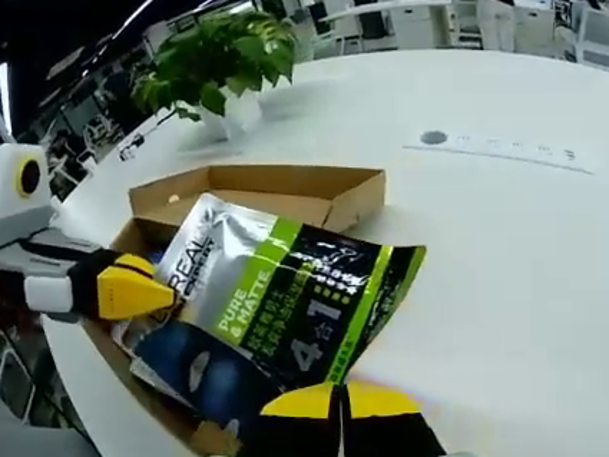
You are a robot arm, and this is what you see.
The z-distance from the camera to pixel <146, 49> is 494.9 centimeters.
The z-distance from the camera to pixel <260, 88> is 61.2 centimeters.
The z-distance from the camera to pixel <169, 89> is 53.7 centimeters.
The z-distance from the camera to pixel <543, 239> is 23.3 centimeters.
